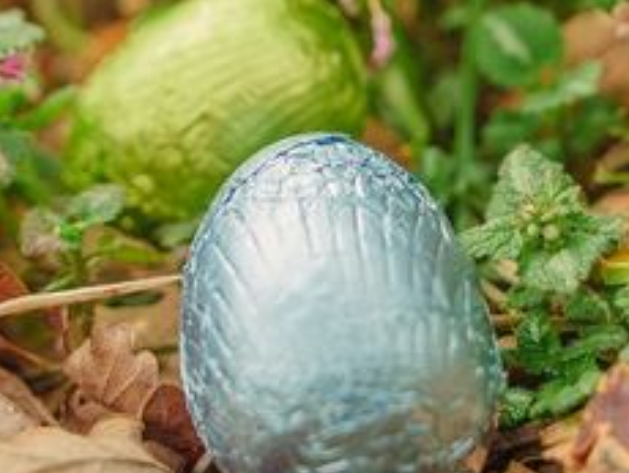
distance from the green easter egg at [214, 94] to the blue easter egg at [335, 337]?
1: 1.5 centimeters
2: 3.1 centimeters
3: 13.1 centimeters
4: 6.3 centimeters
-> 4
Which one's further back, the blue easter egg at [335, 337] or the green easter egg at [214, 94]?
1: the green easter egg
2: the blue easter egg
-> 1
how big is the green easter egg at [214, 94] lengthwise
1: 4.0 centimeters
2: 1.4 centimeters
3: 2.0 centimeters
4: 2.8 centimeters
-> 1
